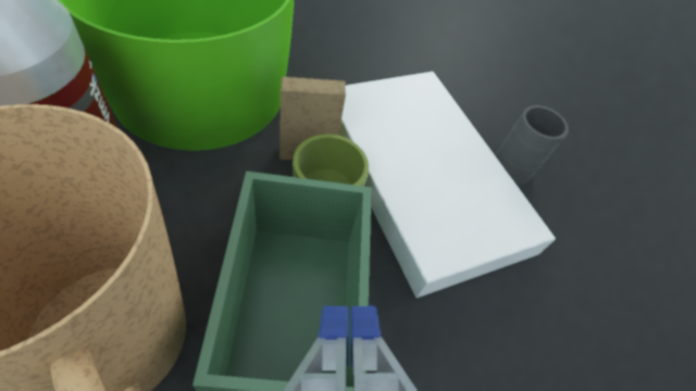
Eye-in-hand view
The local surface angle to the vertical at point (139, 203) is 4°.
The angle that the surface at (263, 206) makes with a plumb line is 0°.
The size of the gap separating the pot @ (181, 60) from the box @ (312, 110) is 1.6 cm.
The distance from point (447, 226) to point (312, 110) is 10.6 cm.
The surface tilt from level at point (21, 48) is 59°.
